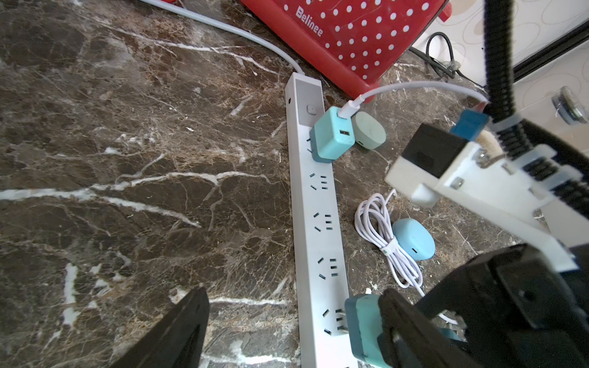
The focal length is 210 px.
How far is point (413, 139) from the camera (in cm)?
14.0
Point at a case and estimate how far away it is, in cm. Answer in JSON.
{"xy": [413, 239], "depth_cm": 26.9}
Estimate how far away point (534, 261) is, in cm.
7.5
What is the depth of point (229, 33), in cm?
28.6
